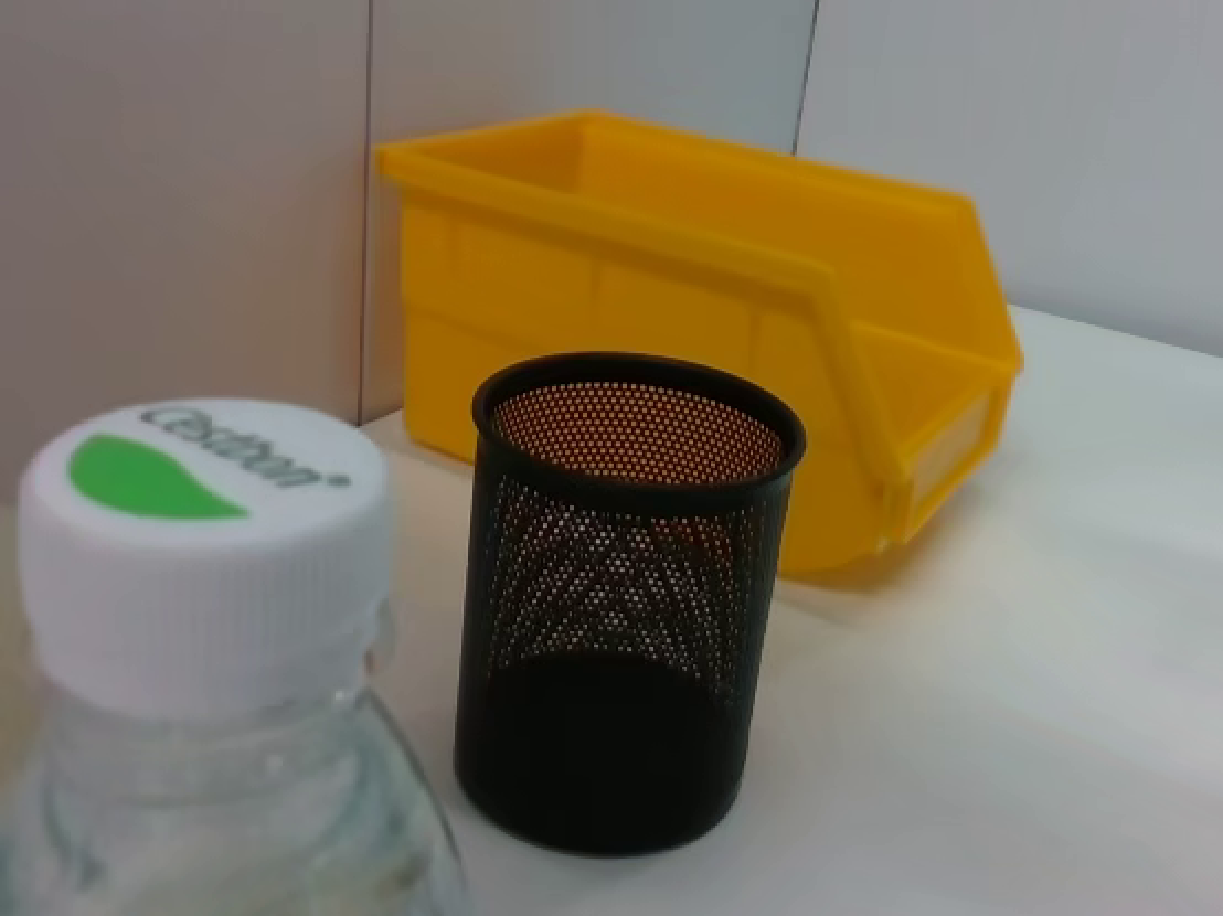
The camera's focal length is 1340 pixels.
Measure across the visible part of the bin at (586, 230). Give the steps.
Physical size ≈ 23.5 cm
Edges: (402, 276), (1002, 415)
Size in the image = √((1002 - 402)² + (415 - 276)²) = 616 px
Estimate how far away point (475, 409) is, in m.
0.32
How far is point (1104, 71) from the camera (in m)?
0.77
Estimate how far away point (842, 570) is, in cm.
47.8
